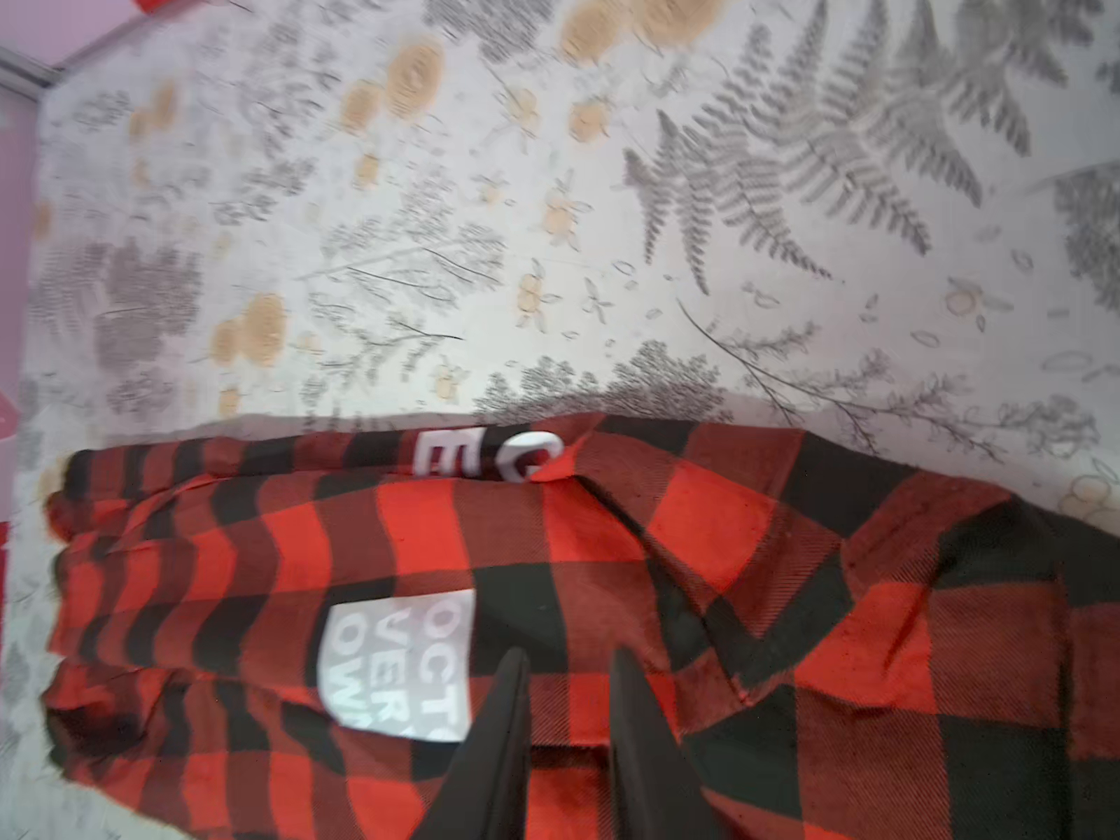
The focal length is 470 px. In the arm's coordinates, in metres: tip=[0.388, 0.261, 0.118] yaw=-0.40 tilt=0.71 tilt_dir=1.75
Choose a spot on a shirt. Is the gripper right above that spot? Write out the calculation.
Shirt: pixel (704, 523)
Going straight down, the gripper lands at: (670, 576)
Gap right in the image ≈ 0.014 m
Gap up in the image ≈ 0.020 m
Image right, in the arm's axes = (cos(yaw), sin(yaw)) = (cos(-0.40), sin(-0.40)) = (0.921, -0.389)
Image up, in the arm's axes = (-sin(yaw), cos(yaw)) = (0.389, 0.921)
Move = gap right * image right + gap up * image up = 0.014 * (0.921, -0.389) + 0.020 * (0.389, 0.921) = (0.021, 0.013) m
Target = tip + move = (0.388, 0.261) + (0.021, 0.013) = (0.409, 0.274) m
Distance to move = sqrt(0.021^2 + 0.013^2) = 0.025 m
Lined up (within 0.02 m)? 0.025 >= 0.02, so no
